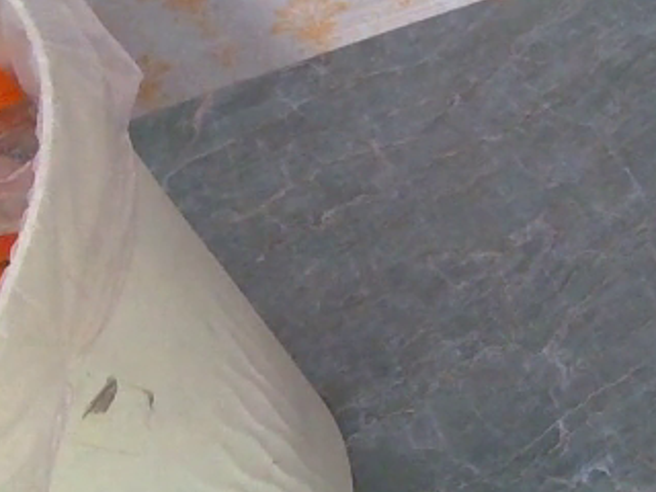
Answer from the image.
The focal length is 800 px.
Prompt: For this image, determine the depth of the spot at 339,193. Answer in mm. Roughly is fine. Say it as you would aloud.
Response: Five hundred sixty-one millimetres.

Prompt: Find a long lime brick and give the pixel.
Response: Not in frame.

Prompt: Quick one: depth of the bin at 130,490, in mm? Roughly is fine. Say it as you would aloud.
Response: Two hundred thirty-seven millimetres.

